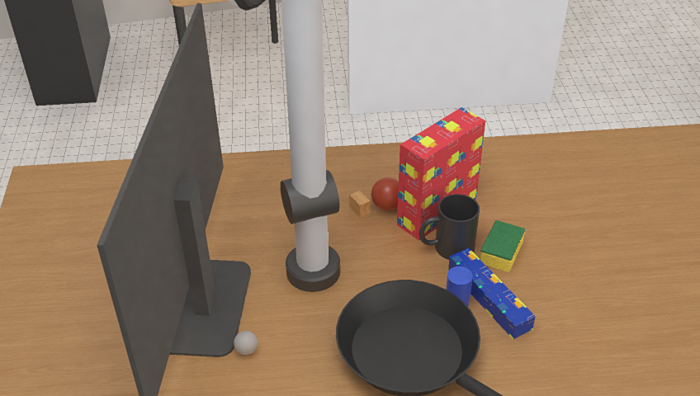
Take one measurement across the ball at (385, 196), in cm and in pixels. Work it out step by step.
Physical size ≈ 6.3 cm
Endpoints: (385, 177), (385, 209)
Size in the image = 209 - 177 = 32 px
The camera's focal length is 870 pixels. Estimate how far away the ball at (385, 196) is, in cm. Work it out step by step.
Depth = focal length × physical size / size in the image = 870 × 6.3 / 32 = 171.3 cm
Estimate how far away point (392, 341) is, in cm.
148.8
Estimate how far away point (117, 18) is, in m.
3.740
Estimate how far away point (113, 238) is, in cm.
108.0
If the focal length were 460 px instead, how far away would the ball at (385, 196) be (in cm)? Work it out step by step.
Depth = focal length × physical size / size in the image = 460 × 6.3 / 32 = 90.6 cm
